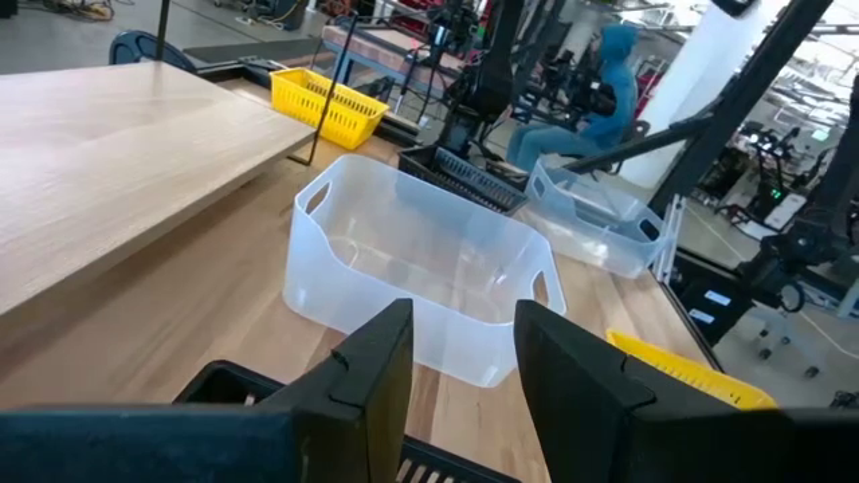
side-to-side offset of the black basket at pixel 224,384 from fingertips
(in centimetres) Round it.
left 10
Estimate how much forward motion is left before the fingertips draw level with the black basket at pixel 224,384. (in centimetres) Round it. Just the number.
6
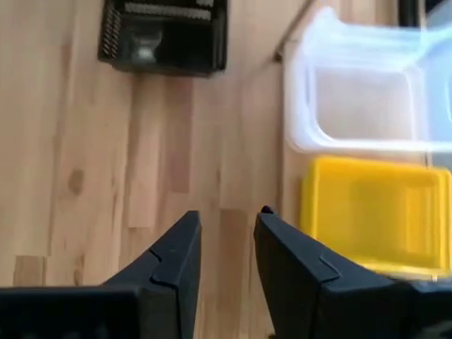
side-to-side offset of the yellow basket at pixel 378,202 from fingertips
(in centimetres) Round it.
right 23
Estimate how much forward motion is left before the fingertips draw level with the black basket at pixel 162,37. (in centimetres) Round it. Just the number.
37
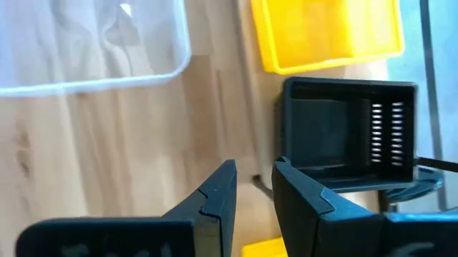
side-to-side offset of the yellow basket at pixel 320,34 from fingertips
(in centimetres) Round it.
right 11
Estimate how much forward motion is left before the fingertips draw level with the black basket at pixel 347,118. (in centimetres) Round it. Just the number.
20
